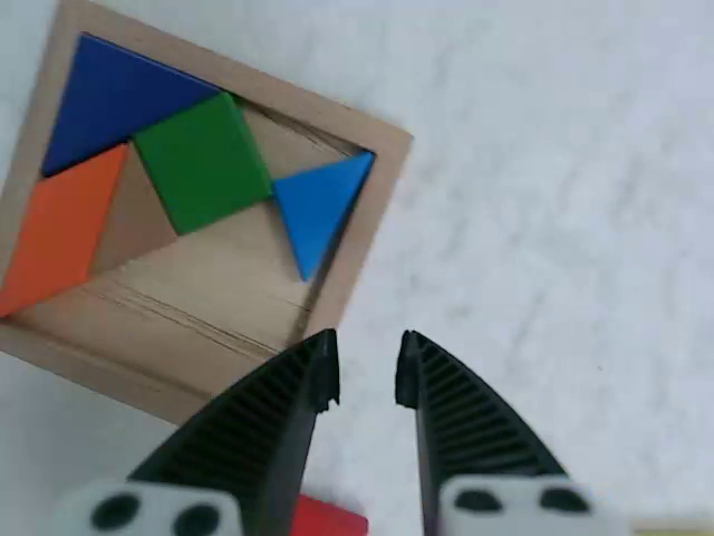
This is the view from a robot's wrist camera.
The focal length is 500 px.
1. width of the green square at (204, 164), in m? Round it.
0.04 meters, roughly.
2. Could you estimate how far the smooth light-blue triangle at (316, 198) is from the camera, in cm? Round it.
Maybe 17 centimeters.
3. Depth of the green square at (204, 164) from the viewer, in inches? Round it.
Somewhere near 6 inches.
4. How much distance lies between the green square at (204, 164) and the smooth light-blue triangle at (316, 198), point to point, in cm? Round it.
Roughly 4 centimeters.
